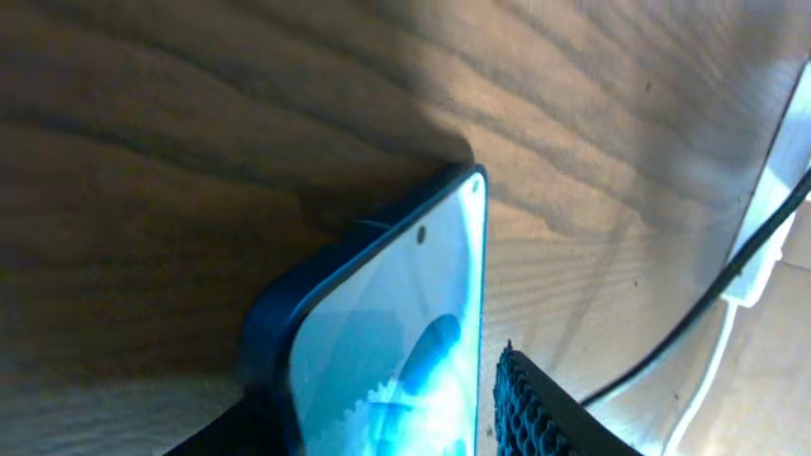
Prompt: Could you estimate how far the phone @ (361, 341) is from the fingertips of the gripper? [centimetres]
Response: 1.9 cm

